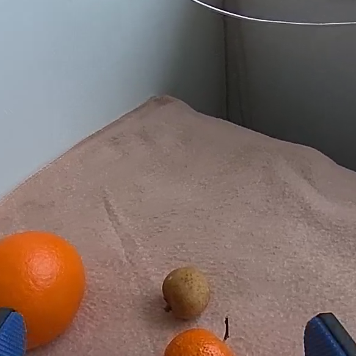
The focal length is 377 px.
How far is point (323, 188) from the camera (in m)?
0.269
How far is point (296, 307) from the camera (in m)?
0.207
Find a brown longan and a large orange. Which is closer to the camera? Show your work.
Brown longan: pixel (186, 293), depth ≈ 20.1 cm
Large orange: pixel (24, 286), depth ≈ 18.1 cm
Depths: 18.1 < 20.1
Answer: large orange
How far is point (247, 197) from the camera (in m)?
0.272
